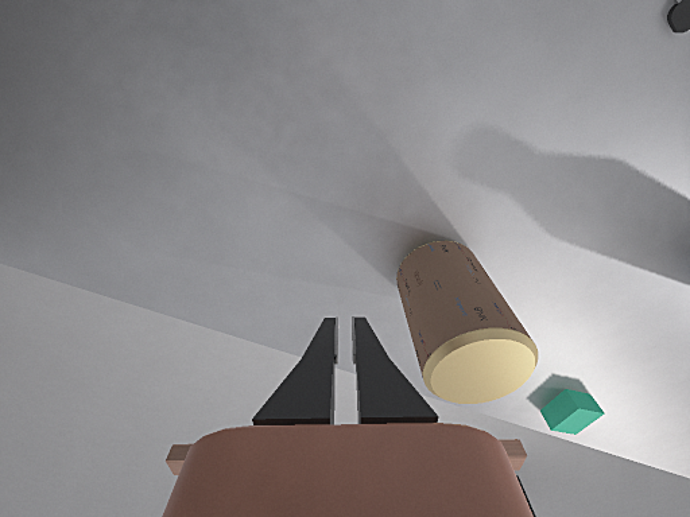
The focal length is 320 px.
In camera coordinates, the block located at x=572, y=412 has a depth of 39.2 cm.
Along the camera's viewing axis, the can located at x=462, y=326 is 19.4 cm out.
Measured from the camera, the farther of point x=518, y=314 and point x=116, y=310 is point x=116, y=310.
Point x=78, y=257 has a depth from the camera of 27.3 cm.
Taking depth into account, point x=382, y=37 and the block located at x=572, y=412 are 45.8 cm apart.
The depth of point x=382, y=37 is 19.5 cm.
